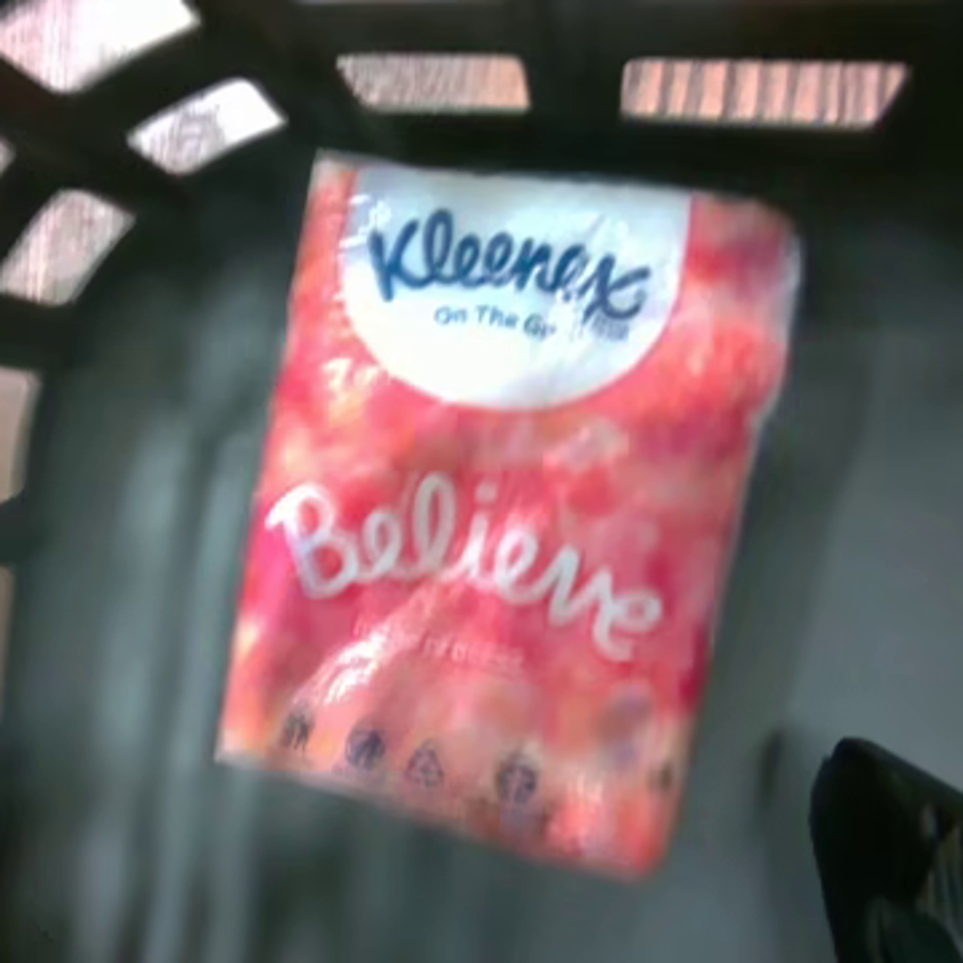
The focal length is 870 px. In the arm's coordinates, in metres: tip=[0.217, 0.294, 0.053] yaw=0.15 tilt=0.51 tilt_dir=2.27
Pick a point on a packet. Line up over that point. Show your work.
Packet: at (536, 357)
Going straight down, the gripper lands at: (382, 768)
Offset right in the picture ~ 0.017 m
Offset up in the picture ~ 0.049 m
Picture right, in the arm's axes = (cos(yaw), sin(yaw)) = (cos(0.15), sin(0.15)) = (0.989, 0.149)
Picture up, in the arm's axes = (-sin(yaw), cos(yaw)) = (-0.149, 0.989)
Move = offset right * picture right + offset up * picture up = 0.017 * (0.989, 0.149) + 0.049 * (-0.149, 0.989) = (0.010, 0.051) m
Target = tip + move = (0.217, 0.294) + (0.010, 0.051) = (0.227, 0.345) m
Distance to move = sqrt(0.010**2 + 0.051**2) = 0.052 m
Lined up before moving (within 0.02 m)? 0.052 >= 0.02, so no
